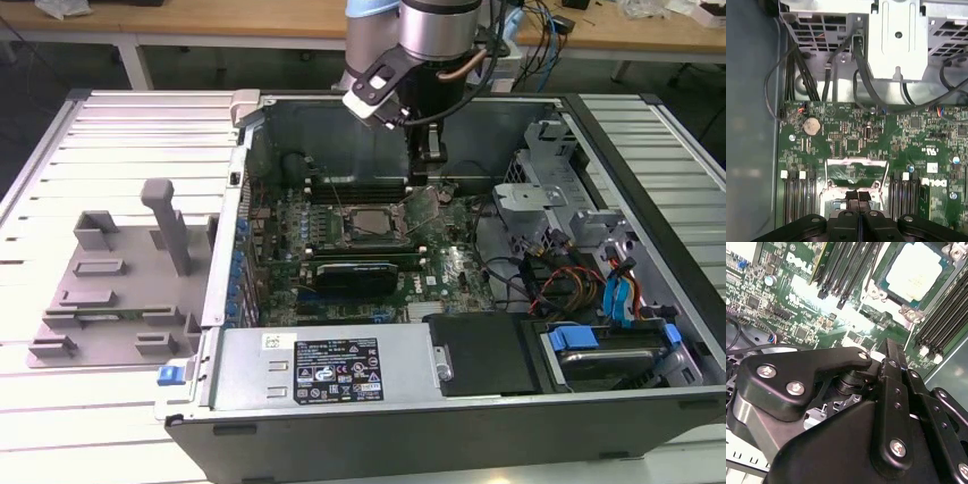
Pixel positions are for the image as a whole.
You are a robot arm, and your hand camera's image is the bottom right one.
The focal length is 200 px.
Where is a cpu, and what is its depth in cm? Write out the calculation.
Position in the image: (915, 272)
Endpoints: (895, 260), (933, 283)
Apparent span = √((933 - 895)² + (283 - 260)²) = 44 px
True span ≈ 4.4 cm
Depth = focal length × true span / apparent span = 200 × 4.4 / 44 = 20.0 cm
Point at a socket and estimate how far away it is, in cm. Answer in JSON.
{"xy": [877, 292], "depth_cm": 20.7}
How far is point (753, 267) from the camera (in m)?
0.201
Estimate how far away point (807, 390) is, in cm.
7.2
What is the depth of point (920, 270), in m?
0.193
